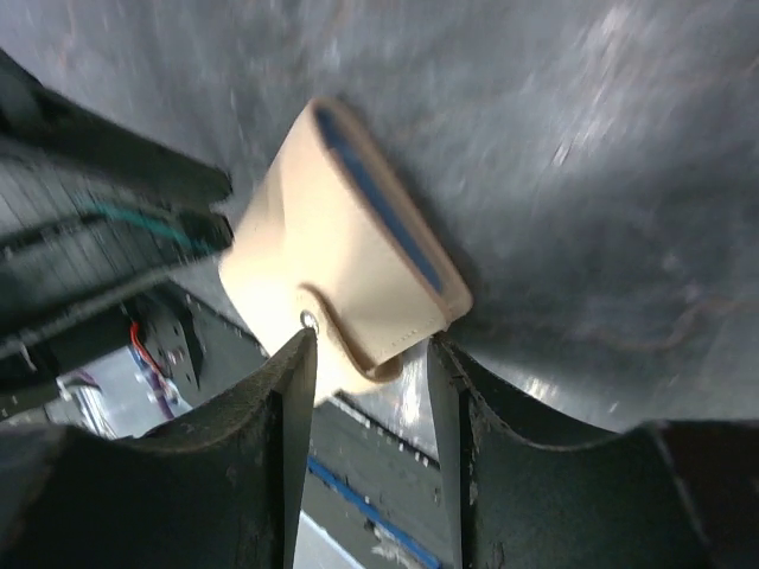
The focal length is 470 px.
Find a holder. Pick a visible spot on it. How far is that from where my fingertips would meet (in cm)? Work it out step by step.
Where the fingertips would meet: pixel (370, 341), depth ≈ 14.9 cm
Holder: pixel (343, 268), depth ≈ 14.4 cm
Forward = object depth - fingertip depth = 14.4 - 14.9 = -0.5 cm
Right of the fingertips ≈ -0.8 cm
Down from the fingertips ≈ -2.3 cm
Distance = √(forward² + right² + down²) = √((-0.5)² + (-0.8)² + (-2.3)²) = 2.5 cm
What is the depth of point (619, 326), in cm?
11.1
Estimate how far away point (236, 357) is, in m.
0.271
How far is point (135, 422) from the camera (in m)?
0.549
